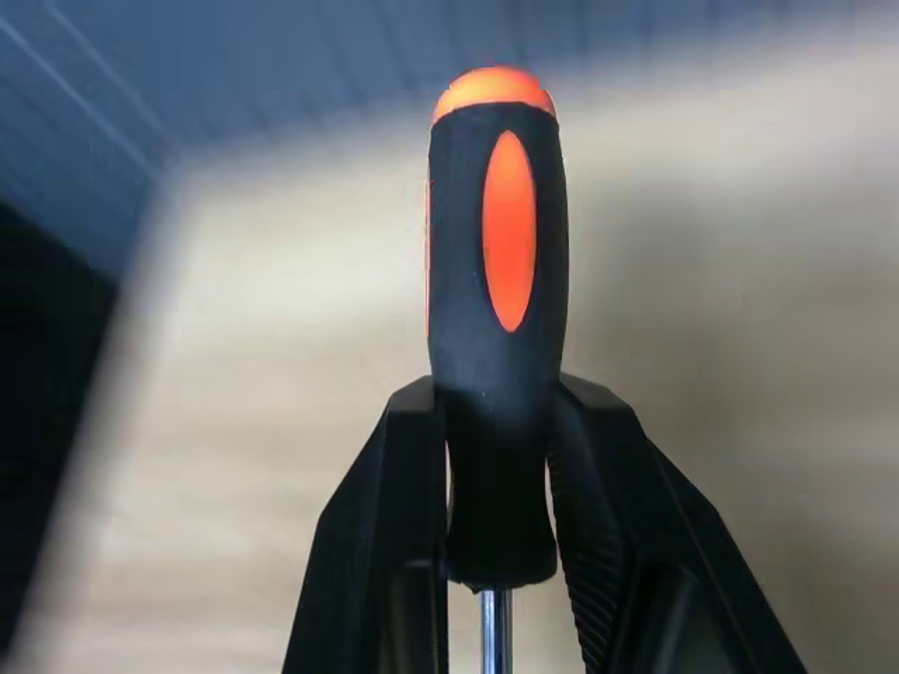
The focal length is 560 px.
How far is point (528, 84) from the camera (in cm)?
9.1
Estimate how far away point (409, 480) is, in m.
0.07
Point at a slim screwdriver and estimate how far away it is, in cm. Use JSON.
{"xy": [499, 268], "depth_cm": 8.5}
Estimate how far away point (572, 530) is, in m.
0.08
